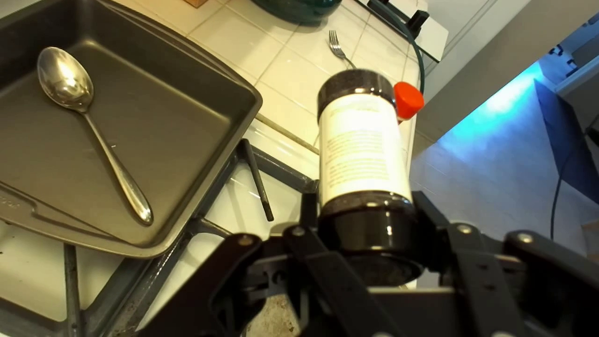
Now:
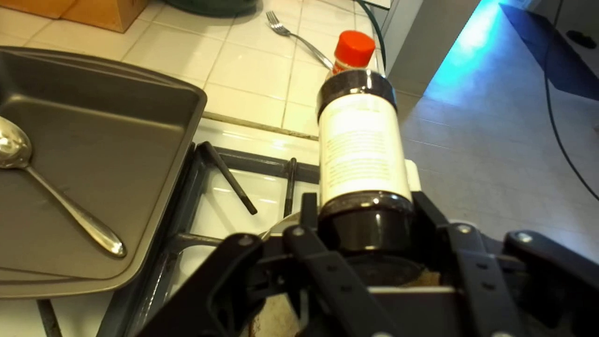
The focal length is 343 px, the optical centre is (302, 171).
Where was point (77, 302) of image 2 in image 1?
[94, 252]
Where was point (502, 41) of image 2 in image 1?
[525, 115]
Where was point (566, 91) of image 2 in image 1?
[568, 183]
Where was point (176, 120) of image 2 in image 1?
[226, 111]
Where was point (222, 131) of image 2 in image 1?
[260, 132]
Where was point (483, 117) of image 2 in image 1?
[485, 181]
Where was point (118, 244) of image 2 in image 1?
[146, 210]
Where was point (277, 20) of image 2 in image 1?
[337, 41]
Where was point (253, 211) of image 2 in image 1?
[270, 218]
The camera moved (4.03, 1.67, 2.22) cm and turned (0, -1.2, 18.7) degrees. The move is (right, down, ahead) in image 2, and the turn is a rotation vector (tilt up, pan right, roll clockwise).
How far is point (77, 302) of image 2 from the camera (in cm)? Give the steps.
In image 1: (94, 252)
Lens distortion: small
Corrected for the turn = (94, 252) rotated by (0, 1.2, -18.7) degrees = (140, 312)
Disparity in x = 140 - 77 = 63 px
Pixels from centre = 140 - 302 = -162 px
Depth = (focal length * move right - pixels from centre * move ahead) / disparity = (343 * 4.03 - (-162) * 2.22) / 63 = (1382.29 - (-359.64)) / 63 = 1741.93 / 63 = 27.6 cm
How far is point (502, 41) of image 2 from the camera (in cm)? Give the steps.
In image 1: (525, 115)
Lens distortion: small
Corrected for the turn = (525, 115) rotated by (0, 1.2, -18.7) degrees = (505, 44)
Disparity in x = 505 - 502 = 3 px, too small to triangulate
Estimated depth ~ 324.4 cm
